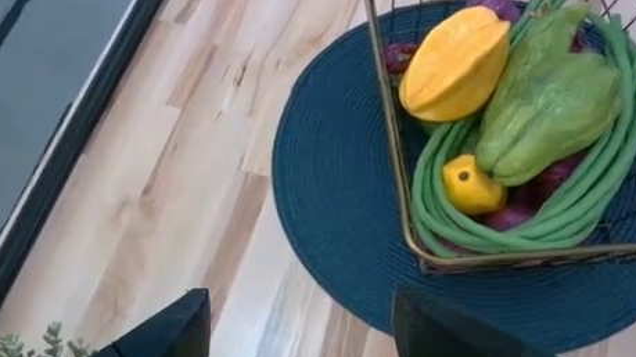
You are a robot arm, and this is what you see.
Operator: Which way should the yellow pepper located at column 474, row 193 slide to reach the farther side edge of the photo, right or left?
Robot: Left.
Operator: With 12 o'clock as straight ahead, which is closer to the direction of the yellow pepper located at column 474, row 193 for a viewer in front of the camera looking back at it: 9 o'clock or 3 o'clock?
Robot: 9 o'clock.
